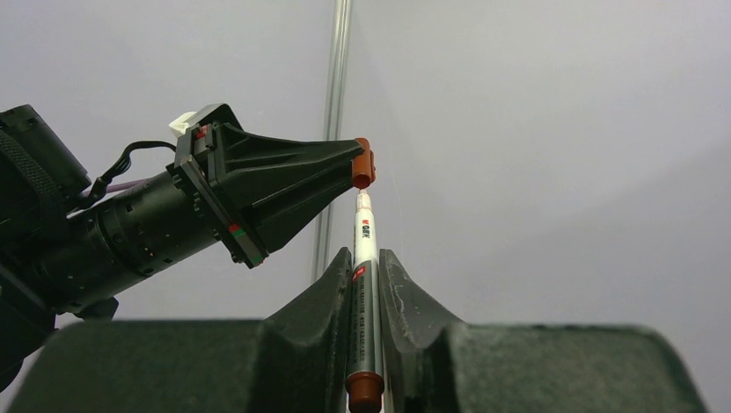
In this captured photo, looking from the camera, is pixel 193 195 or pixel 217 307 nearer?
pixel 193 195

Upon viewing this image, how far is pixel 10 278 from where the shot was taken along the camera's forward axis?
0.671 ft

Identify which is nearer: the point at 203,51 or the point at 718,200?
the point at 718,200

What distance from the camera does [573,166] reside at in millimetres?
679

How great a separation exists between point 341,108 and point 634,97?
24.07 inches

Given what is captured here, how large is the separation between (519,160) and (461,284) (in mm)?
279

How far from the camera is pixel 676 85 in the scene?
0.597 m

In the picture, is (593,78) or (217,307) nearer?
(593,78)

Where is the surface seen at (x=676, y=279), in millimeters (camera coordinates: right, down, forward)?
(503, 119, 602)

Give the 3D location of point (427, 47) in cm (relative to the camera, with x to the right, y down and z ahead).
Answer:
(13.4, -34.7, 83.2)

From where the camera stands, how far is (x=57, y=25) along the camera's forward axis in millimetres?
551

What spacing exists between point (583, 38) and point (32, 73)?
86.8 centimetres

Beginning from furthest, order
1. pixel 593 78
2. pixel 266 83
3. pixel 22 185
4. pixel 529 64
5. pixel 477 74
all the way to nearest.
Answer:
pixel 266 83, pixel 477 74, pixel 529 64, pixel 593 78, pixel 22 185

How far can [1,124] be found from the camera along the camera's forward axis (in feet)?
0.638

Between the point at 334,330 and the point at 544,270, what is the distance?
72.6 centimetres

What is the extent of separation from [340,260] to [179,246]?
157mm

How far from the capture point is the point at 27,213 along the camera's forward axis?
20.4 centimetres

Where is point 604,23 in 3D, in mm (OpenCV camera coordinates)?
(414, -317, 651)

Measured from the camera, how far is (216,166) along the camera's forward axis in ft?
0.729

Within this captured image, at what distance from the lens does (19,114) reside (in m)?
0.201

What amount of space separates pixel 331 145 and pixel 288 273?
0.725m

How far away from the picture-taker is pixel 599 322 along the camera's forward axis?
2.175 ft

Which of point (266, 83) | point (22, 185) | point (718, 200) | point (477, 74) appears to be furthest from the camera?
point (266, 83)
